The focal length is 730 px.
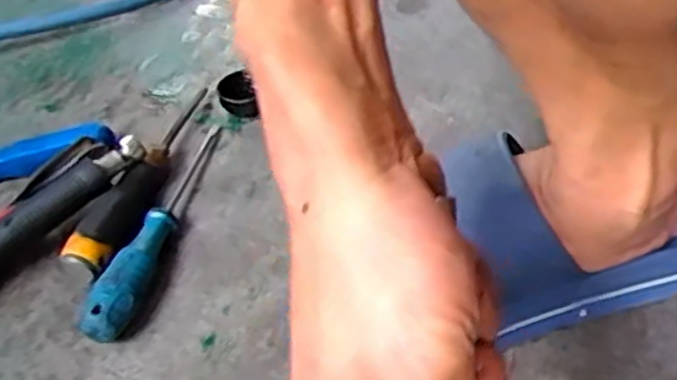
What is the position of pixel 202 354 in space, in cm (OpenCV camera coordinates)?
(-7.7, 9.5, 43.6)

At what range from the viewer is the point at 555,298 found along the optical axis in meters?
0.392

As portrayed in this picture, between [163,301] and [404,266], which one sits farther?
[163,301]

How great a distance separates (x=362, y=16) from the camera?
0.269 metres

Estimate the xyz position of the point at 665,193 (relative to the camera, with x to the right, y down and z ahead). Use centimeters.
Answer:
(16.7, 0.2, 35.5)

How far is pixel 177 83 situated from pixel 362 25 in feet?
1.313

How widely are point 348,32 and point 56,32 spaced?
0.528 m

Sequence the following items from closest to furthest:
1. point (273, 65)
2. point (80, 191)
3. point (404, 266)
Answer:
point (404, 266)
point (273, 65)
point (80, 191)

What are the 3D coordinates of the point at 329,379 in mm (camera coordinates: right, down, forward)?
(-2, 57, 220)

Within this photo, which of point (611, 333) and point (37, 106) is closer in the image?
point (611, 333)

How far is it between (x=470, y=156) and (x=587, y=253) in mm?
85

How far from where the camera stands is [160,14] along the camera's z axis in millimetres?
735

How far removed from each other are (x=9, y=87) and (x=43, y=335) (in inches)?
11.44

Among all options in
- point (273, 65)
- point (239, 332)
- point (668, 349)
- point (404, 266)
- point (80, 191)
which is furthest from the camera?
point (80, 191)

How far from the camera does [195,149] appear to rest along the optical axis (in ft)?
1.844

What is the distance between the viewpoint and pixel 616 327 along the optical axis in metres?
0.401

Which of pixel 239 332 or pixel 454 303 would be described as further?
pixel 239 332

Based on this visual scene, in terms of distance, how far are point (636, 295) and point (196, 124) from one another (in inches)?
13.91

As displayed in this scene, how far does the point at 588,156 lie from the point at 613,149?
12mm

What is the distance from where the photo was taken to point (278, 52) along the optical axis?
0.241m

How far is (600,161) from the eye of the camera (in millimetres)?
335

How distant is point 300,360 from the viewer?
22.8cm

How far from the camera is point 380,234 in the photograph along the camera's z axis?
0.710 feet
